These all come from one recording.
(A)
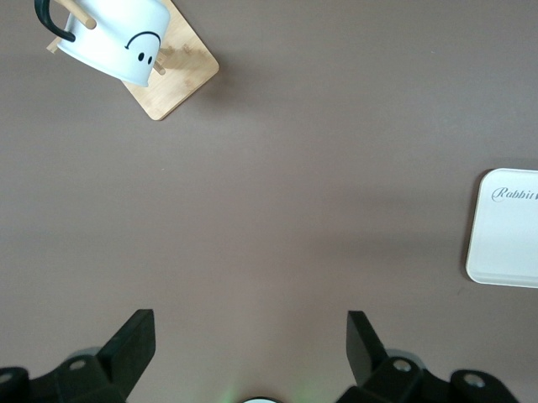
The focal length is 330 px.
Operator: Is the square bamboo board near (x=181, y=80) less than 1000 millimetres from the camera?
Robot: yes
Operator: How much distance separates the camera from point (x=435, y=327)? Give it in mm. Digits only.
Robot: 650
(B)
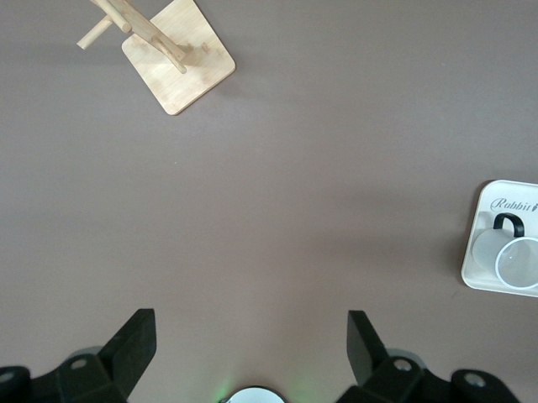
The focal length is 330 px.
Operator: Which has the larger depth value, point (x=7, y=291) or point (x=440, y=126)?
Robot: point (x=7, y=291)
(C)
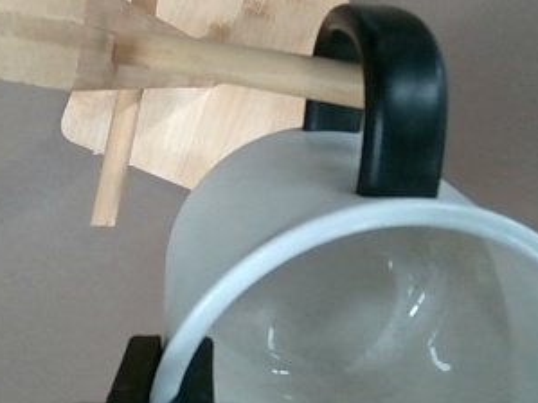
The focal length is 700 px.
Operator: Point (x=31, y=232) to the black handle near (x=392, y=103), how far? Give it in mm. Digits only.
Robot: 413
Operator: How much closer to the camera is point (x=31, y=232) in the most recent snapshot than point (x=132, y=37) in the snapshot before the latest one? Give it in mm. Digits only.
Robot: 102
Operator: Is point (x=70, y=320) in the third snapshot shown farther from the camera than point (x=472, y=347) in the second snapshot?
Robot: no
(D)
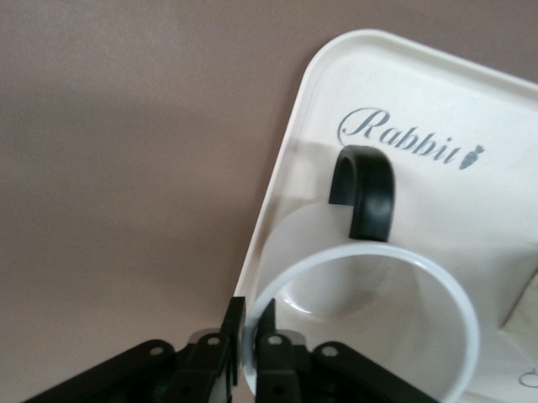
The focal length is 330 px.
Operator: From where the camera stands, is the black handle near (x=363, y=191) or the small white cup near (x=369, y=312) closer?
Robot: black handle
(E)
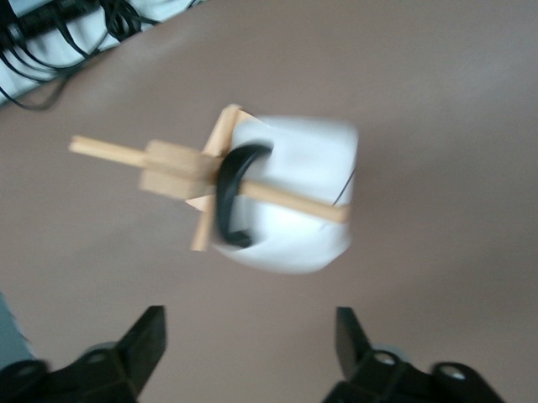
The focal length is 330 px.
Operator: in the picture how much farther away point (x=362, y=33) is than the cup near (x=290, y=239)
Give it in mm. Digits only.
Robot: 259
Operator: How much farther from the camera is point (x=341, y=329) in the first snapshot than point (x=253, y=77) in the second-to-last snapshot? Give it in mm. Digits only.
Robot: 474
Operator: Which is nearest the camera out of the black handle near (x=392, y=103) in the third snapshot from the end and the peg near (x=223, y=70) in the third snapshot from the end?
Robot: black handle
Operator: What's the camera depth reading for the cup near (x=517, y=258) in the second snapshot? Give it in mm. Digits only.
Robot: 628
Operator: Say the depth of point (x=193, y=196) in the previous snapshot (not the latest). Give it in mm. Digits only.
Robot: 206
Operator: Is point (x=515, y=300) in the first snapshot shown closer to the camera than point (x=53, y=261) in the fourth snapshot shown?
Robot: no
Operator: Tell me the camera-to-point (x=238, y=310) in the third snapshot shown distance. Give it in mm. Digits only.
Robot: 219
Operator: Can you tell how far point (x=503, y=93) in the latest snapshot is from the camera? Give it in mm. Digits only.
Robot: 465
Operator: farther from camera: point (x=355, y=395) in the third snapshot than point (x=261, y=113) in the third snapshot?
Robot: no
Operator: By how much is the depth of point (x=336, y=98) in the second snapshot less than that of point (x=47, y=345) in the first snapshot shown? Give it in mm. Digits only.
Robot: 95
